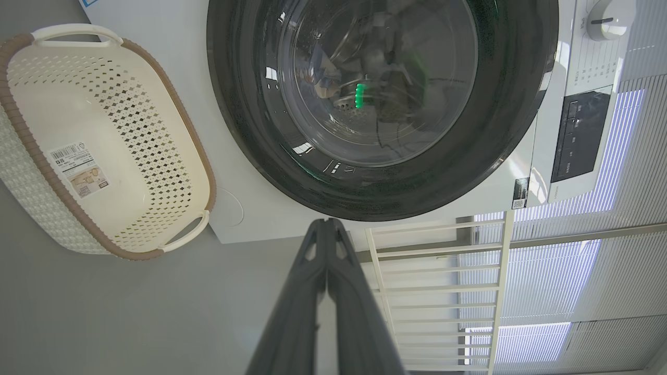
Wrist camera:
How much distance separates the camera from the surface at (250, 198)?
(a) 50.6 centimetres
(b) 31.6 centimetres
a
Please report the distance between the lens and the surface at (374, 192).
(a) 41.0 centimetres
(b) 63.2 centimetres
a
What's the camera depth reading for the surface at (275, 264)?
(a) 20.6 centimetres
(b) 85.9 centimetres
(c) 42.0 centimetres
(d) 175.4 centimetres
b
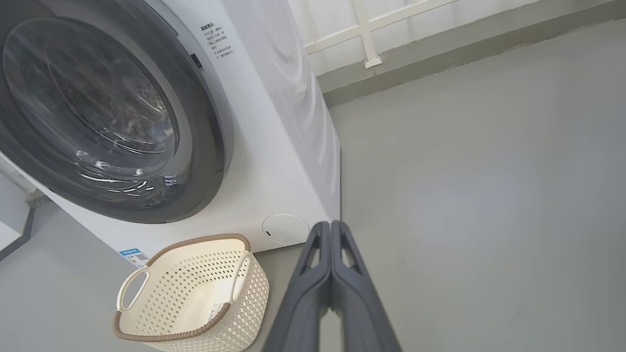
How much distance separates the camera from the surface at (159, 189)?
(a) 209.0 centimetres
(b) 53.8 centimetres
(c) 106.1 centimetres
b
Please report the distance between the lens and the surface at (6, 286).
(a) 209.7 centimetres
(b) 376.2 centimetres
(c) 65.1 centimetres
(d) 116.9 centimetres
d
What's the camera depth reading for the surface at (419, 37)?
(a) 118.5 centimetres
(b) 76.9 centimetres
a
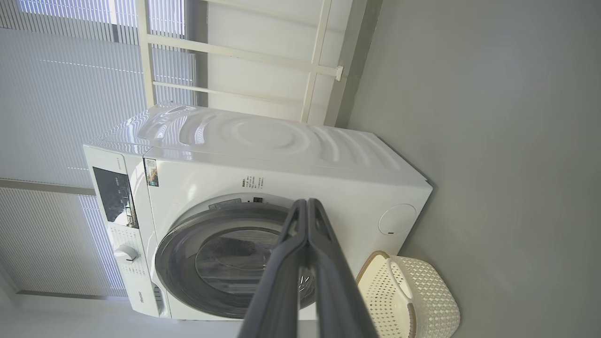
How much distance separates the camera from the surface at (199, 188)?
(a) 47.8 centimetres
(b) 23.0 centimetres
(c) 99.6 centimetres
a
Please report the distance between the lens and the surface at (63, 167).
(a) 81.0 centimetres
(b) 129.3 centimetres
b
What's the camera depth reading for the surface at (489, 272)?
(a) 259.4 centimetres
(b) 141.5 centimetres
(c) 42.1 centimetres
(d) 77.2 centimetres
c
